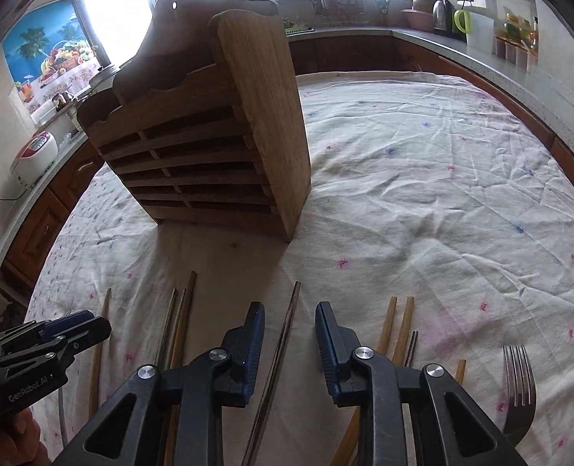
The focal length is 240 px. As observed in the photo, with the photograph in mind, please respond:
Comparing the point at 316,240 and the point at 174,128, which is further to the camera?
the point at 316,240

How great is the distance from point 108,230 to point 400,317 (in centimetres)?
30.2

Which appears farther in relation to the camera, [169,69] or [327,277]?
[327,277]

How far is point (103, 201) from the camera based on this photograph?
11.16 inches

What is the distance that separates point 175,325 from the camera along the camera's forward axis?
13.7 cm

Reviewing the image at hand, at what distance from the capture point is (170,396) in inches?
2.40

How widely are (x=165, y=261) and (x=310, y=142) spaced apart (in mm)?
175

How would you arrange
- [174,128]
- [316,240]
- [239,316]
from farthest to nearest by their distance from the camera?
[316,240]
[239,316]
[174,128]

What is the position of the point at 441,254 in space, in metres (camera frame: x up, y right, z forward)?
(-0.012, 0.097, 0.128)

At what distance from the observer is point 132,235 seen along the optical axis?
0.680ft

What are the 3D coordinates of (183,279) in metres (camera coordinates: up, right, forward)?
(-0.033, -0.075, 0.159)

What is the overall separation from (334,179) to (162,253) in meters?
0.155

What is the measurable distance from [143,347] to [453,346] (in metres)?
0.192

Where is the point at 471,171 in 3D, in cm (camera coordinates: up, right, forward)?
(5.8, 16.6, 16.4)

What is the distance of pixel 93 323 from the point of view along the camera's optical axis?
4.88 inches

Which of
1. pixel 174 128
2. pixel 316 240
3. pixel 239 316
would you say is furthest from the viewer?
pixel 316 240

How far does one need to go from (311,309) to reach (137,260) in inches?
6.25

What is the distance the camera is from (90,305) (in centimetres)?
16.4

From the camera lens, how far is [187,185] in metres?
0.150

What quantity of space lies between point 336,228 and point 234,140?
0.289 ft

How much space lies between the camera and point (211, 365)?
7.1 cm

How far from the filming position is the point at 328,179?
190 mm

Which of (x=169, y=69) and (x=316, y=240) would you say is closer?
(x=169, y=69)
